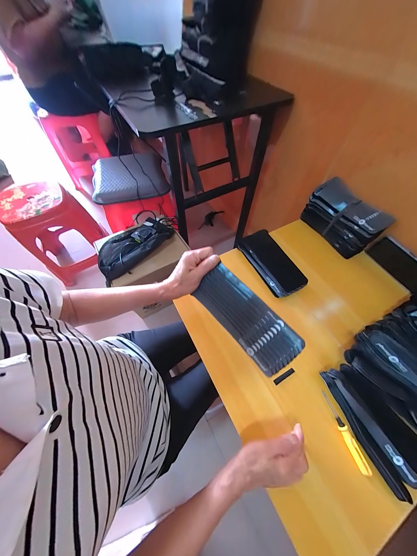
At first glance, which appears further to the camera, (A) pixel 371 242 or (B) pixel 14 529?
(A) pixel 371 242

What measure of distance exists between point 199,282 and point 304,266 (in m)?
0.365

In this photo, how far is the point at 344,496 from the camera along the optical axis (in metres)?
0.286

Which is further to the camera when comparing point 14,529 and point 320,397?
point 320,397

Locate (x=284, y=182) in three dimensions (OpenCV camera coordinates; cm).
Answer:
(30.6, -38.5, 70.4)

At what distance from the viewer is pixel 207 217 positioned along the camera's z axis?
53.01 inches

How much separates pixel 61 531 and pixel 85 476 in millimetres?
32

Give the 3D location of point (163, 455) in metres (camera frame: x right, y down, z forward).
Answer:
(-0.092, 0.364, 0.361)

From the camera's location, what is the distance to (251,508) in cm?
68.3

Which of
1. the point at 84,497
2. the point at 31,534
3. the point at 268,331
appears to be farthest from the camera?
the point at 268,331

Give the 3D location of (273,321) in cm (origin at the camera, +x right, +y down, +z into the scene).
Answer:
(9.9, 6.7, 26.9)

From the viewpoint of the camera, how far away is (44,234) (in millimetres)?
1089

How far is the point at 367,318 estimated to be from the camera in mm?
444

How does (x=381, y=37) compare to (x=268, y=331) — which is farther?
(x=381, y=37)

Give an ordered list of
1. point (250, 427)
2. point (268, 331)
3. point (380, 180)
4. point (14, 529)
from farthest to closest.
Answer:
1. point (380, 180)
2. point (250, 427)
3. point (268, 331)
4. point (14, 529)

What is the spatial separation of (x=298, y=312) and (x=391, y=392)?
20.9cm

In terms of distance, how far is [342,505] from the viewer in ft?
0.917

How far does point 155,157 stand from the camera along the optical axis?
0.852 metres

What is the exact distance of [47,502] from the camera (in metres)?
0.135

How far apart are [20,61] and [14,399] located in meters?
2.251

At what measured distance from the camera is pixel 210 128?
0.617 m

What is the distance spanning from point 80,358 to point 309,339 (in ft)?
1.502

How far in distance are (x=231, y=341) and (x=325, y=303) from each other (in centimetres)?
27.4
